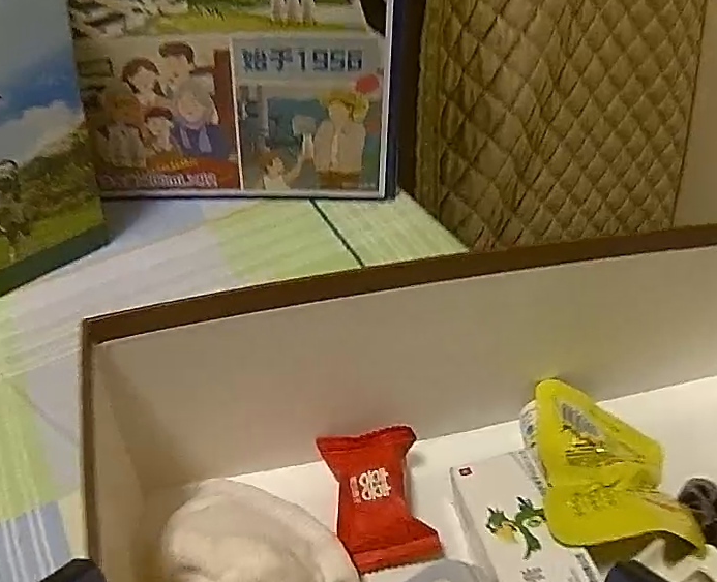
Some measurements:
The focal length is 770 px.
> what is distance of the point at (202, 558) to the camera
273 mm.
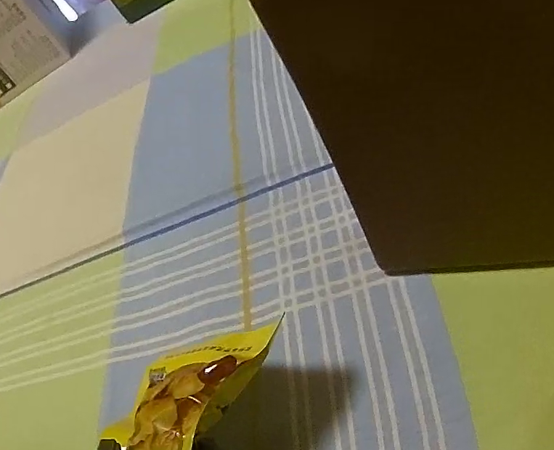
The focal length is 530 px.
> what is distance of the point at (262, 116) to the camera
313 mm.
